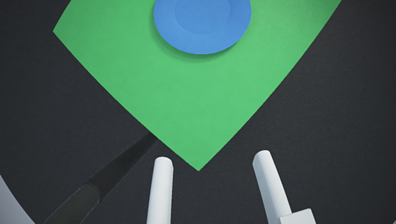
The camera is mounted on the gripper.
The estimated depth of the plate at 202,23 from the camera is 36.3 cm.
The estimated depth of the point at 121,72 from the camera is 40.3 cm.
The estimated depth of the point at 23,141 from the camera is 153.0 cm.
